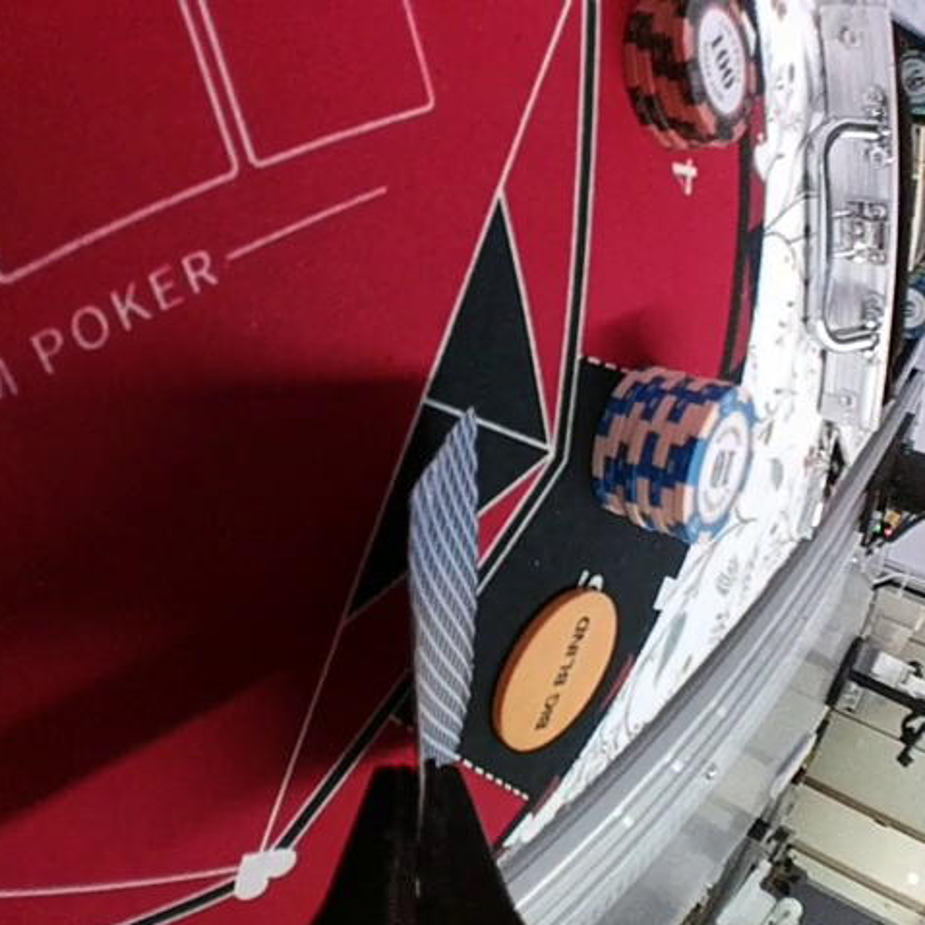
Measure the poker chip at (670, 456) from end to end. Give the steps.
Actual size ≈ 3.7 cm
Edge pixels: (649, 530), (694, 379)
Apparent size = √((694 − 649)² + (530 − 379)²) = 158 px
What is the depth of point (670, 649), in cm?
23.7
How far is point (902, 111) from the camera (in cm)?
20.2
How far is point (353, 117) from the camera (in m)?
0.089
